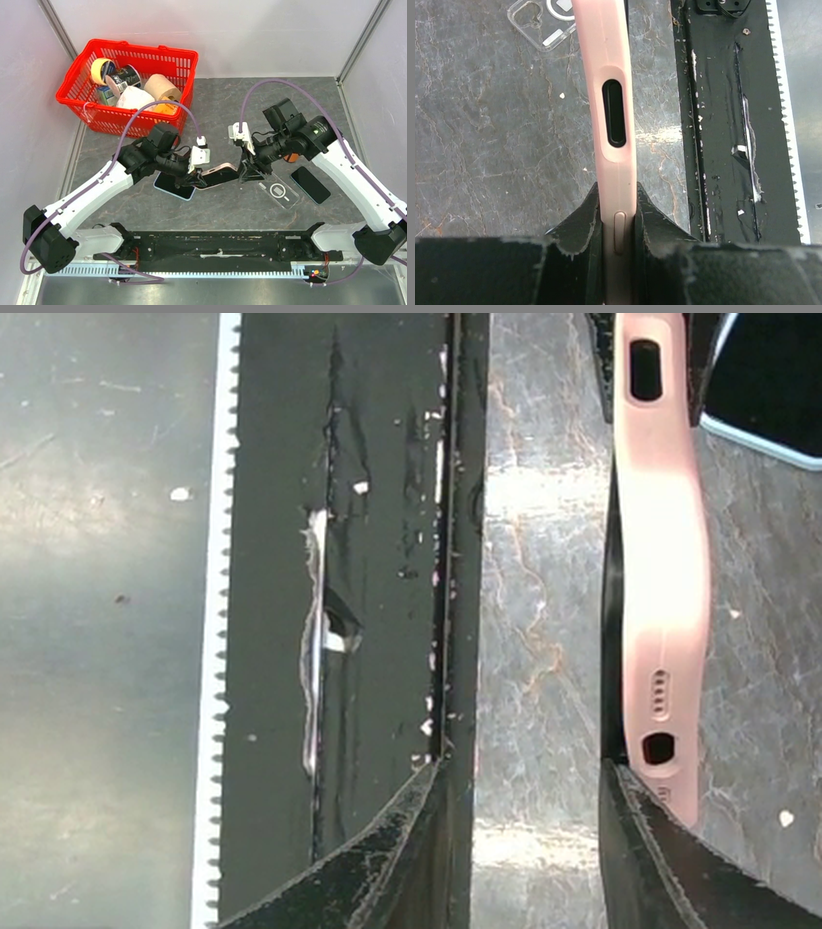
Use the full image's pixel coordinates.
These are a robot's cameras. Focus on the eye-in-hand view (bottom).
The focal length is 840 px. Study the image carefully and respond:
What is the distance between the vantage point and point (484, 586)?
422mm

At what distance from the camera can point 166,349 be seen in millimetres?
492

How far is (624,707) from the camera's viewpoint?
129mm

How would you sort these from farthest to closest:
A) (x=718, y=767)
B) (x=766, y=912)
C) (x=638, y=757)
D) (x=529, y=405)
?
1. (x=529, y=405)
2. (x=718, y=767)
3. (x=638, y=757)
4. (x=766, y=912)

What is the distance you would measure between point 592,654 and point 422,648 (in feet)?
0.281

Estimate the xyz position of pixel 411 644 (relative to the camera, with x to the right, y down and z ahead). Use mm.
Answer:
(2, 12, 430)

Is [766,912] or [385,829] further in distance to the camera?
[385,829]

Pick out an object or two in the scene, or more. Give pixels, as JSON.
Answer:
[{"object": "phone", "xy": [610, 645]}]

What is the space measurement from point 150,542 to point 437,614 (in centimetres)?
16.6

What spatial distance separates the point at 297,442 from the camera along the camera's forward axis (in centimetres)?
45.9

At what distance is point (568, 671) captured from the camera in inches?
15.86

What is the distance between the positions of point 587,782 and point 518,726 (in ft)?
0.144

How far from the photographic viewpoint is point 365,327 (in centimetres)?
45.5

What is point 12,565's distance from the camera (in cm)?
50.9

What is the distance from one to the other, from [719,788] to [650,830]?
0.974 ft

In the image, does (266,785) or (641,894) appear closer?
(641,894)

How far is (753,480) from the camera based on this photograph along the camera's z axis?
0.383 m

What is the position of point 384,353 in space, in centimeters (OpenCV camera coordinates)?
(-1.2, -13.8, 45.1)
